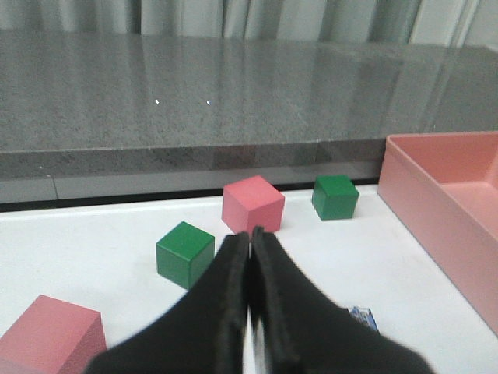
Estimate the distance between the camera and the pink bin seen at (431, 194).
The depth is 48.8 centimeters.
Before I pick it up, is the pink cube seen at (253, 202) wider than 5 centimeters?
yes
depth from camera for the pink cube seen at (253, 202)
I'd say 48.6 centimeters.
